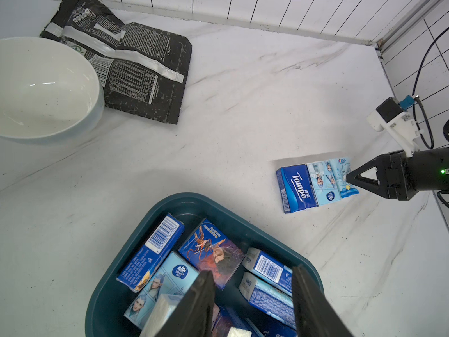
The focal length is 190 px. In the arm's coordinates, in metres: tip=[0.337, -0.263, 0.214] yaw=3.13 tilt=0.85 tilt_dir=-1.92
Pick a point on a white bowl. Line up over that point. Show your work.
White bowl: at (37, 94)
Where the gripper would land: (203, 252)
Gap right in the picture ≈ -0.214 m
Gap up in the picture ≈ 0.177 m
Picture right, in the arm's axes = (cos(yaw), sin(yaw)) = (cos(3.13), sin(3.13)) = (-1.000, 0.012)
Picture up, in the arm's axes = (-sin(yaw), cos(yaw)) = (-0.012, -1.000)
Move = gap right × picture right + gap up × picture up = -0.214 × (-1.000, 0.012) + 0.177 × (-0.012, -1.000) = (0.212, -0.180) m
Goal = tip + move = (0.337, -0.263) + (0.212, -0.180) = (0.549, -0.443) m
Length of the move = √(0.212² + (-0.180)²) = 0.278 m
Lined up to begin with (within 0.02 m)? 0.278 ≥ 0.02, so no
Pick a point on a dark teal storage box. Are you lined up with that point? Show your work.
Dark teal storage box: at (190, 207)
Where the gripper would land: (203, 252)
Gap right in the picture ≈ -0.019 m
Gap up in the picture ≈ 0.052 m
Picture right, in the arm's axes = (cos(yaw), sin(yaw)) = (cos(3.13), sin(3.13)) = (-1.000, 0.012)
Picture up, in the arm's axes = (-sin(yaw), cos(yaw)) = (-0.012, -1.000)
Move = gap right × picture right + gap up × picture up = -0.019 × (-1.000, 0.012) + 0.052 × (-0.012, -1.000) = (0.018, -0.052) m
Goal = tip + move = (0.337, -0.263) + (0.018, -0.052) = (0.355, -0.315) m
Length of the move = √(0.018² + (-0.052)²) = 0.055 m
Lined up (within 0.02 m)? 0.055 ≥ 0.02, so no
